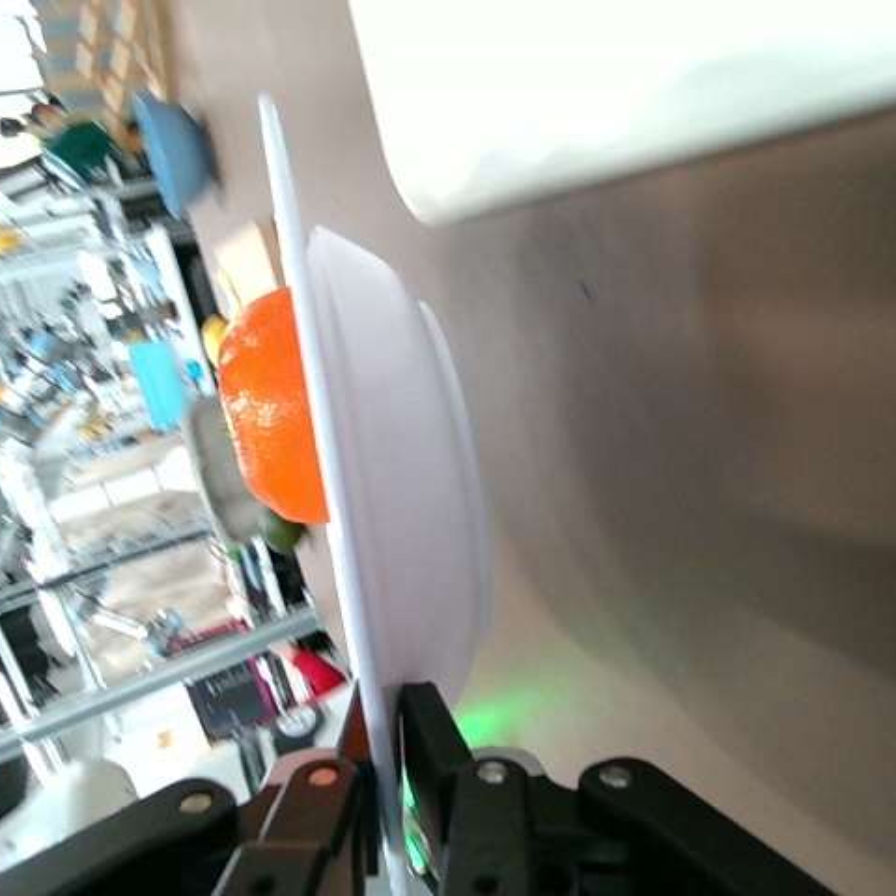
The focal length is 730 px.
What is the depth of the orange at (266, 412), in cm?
20.2
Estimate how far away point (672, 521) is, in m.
0.25
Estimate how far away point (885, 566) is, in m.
0.18
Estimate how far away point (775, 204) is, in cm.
17.5
